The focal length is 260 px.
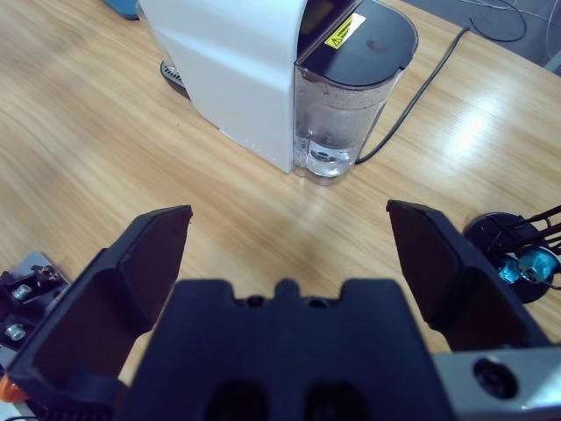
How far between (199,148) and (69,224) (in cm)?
19.4

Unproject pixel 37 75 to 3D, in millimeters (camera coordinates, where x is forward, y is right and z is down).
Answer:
(423, -425, -248)

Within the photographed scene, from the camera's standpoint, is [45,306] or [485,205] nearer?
[45,306]

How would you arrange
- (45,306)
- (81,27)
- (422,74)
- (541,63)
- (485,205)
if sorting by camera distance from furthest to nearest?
(541,63), (81,27), (422,74), (485,205), (45,306)

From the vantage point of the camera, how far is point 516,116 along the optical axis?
385 mm

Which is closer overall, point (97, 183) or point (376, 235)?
point (376, 235)

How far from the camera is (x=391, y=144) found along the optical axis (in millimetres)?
371

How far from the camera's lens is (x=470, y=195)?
34.3 cm

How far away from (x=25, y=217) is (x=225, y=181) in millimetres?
270

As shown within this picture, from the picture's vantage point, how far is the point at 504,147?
36.7 cm

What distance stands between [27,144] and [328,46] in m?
0.455

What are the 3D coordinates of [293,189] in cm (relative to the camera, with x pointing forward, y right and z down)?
(34.9, 0.8, -4.3)

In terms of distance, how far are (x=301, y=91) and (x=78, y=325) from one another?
0.215 meters

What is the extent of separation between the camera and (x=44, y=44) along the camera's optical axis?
44.9 centimetres

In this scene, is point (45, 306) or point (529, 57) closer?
point (45, 306)

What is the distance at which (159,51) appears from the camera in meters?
0.439

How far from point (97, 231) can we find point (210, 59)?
251 mm

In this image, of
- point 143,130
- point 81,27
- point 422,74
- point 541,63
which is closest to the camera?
point 143,130

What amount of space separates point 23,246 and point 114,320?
1.248 ft

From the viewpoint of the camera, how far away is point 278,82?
0.220m

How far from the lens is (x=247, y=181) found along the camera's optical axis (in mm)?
353

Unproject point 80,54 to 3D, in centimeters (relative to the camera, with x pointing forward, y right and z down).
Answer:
(43.7, -35.8, -28.9)

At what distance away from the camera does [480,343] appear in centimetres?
7.0
